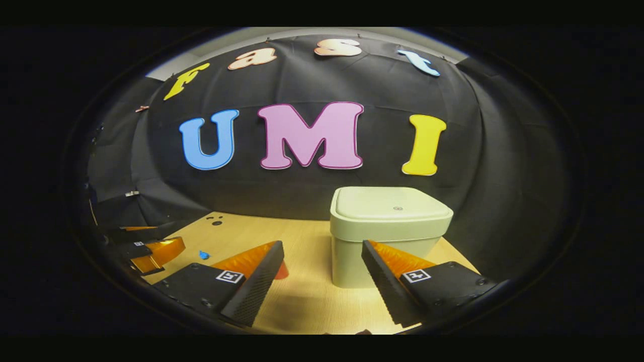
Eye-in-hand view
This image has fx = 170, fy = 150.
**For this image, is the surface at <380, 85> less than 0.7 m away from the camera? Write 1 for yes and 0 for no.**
1

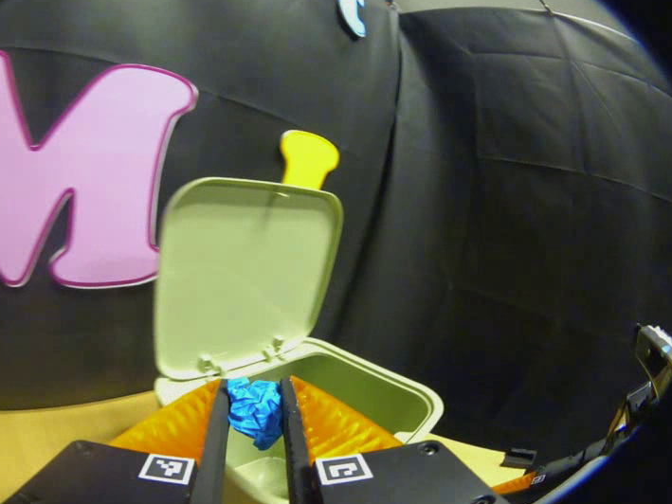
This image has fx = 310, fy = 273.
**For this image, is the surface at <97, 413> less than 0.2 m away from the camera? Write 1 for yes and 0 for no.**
0

